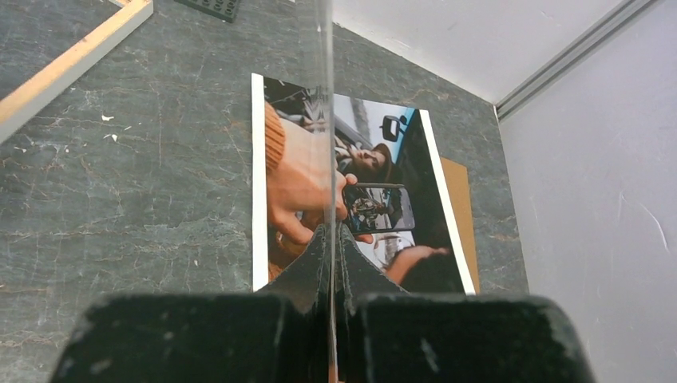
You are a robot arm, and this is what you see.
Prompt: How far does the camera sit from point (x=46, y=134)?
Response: It's 33.0cm away.

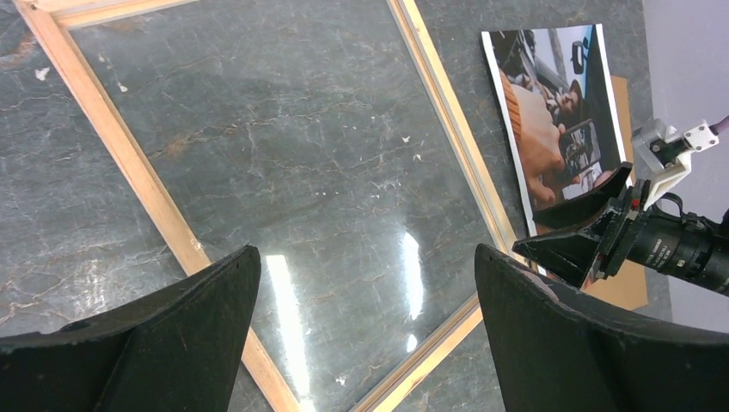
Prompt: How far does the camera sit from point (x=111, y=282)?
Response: It's 27.4cm away.

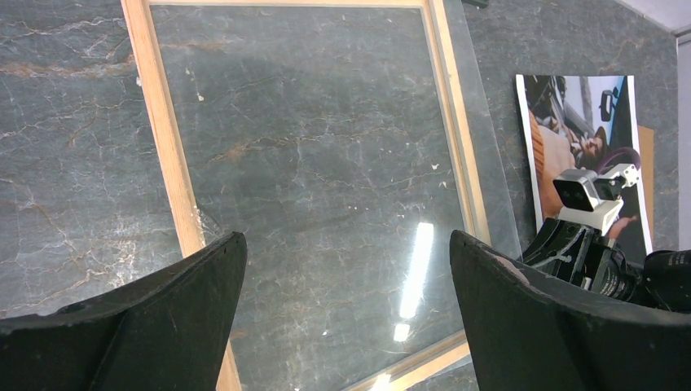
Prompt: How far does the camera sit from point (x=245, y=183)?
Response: It's 33.0cm away.

